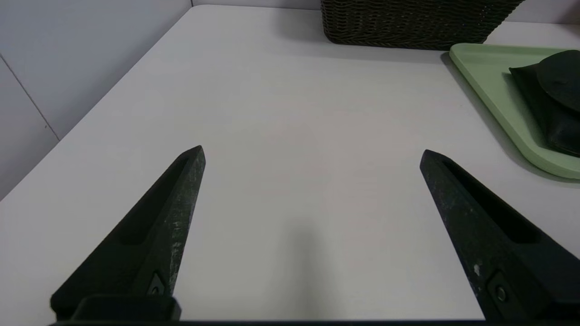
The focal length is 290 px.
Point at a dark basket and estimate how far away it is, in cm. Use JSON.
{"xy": [413, 24], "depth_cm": 40.1}
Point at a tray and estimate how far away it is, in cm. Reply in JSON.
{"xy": [482, 61], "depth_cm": 40.7}
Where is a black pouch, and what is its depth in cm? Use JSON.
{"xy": [546, 79], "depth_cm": 30.8}
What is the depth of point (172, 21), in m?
0.500
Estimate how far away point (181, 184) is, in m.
0.096
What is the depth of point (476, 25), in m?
0.398
